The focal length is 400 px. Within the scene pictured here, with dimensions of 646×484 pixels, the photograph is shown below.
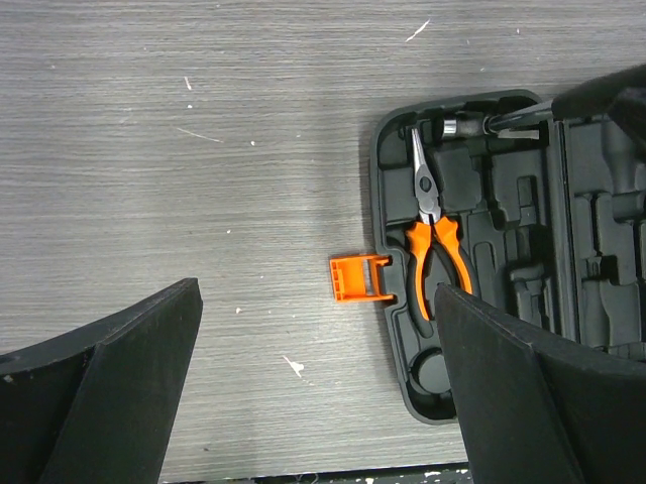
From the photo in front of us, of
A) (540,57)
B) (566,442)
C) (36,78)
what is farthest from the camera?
(540,57)

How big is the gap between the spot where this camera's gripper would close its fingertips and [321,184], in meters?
0.18

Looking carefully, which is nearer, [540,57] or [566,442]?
[566,442]

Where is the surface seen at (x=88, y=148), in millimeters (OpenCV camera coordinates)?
(-180, -75, 304)

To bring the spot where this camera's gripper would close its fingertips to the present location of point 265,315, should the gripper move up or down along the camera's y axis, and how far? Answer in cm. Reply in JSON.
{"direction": "down", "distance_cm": 4.2}

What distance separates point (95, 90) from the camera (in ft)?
0.98

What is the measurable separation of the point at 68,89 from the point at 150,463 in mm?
301

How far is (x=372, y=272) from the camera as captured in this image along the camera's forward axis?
314 millimetres

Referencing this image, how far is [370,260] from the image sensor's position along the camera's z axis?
0.31 metres

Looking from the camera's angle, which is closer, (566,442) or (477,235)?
(566,442)

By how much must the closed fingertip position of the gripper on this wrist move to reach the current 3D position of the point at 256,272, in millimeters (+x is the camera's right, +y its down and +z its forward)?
(-50, 6, 174)

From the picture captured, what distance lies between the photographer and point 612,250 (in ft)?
1.04

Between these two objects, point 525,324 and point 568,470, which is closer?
point 568,470

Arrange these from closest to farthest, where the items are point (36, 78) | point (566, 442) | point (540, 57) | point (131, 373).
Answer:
point (566, 442), point (131, 373), point (36, 78), point (540, 57)

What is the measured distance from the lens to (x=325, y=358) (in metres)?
0.34

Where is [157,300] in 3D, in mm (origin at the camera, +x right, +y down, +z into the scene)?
(-48, 17, 117)

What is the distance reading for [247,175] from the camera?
315mm

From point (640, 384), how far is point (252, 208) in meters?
0.29

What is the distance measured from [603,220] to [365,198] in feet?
0.63

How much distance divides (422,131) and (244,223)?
0.519 feet

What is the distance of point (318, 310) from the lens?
1.084ft

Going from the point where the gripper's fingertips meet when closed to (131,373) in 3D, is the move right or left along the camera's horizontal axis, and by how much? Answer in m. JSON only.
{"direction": "left", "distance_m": 0.043}

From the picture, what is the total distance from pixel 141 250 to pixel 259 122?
13.9 centimetres

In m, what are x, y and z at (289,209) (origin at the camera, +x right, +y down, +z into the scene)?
(-0.025, -0.029, 0.320)

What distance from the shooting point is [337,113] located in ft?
1.03

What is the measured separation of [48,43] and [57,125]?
6.0 centimetres

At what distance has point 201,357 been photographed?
327 millimetres
